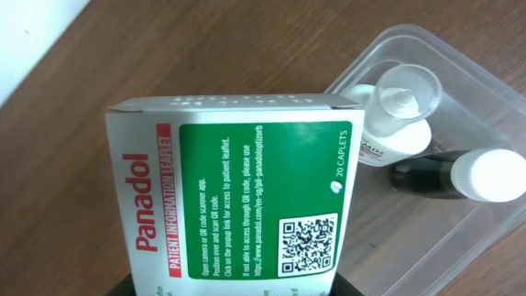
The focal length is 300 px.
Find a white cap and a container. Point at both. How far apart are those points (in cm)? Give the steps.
White cap: pixel (490, 169), depth: about 17.6 cm
Container: pixel (417, 237), depth: about 27.1 cm
Offset across the image: about 6.5 cm
Depth offset = 27.1 - 17.6 = 9.5 cm
Straight-line distance = sqrt(offset across the image^2 + depth offset^2) = sqrt(6.5^2 + 9.5^2) = 11.5 cm
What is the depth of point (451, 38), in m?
0.27
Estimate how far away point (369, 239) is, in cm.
28.0
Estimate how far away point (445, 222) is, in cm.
26.6
